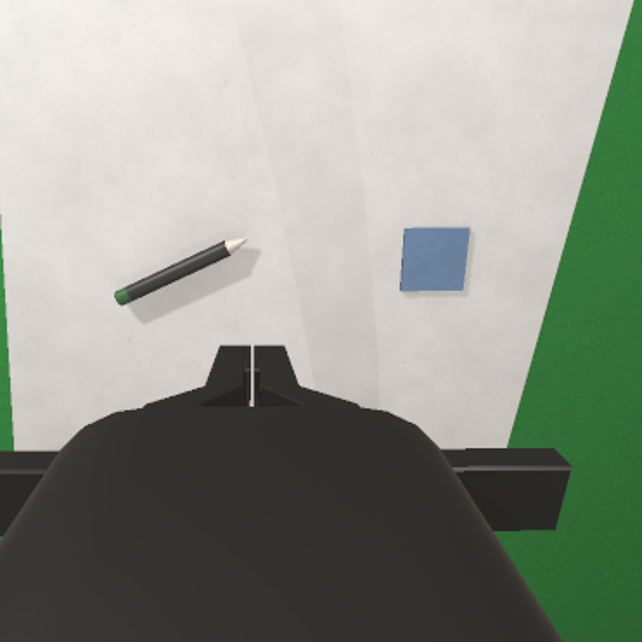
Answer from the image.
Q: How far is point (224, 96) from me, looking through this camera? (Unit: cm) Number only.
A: 35.9
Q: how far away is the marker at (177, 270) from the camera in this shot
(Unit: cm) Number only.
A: 39.0
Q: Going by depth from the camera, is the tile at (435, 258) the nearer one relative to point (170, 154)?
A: no
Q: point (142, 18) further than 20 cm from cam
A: yes
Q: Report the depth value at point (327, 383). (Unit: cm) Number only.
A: 47.1
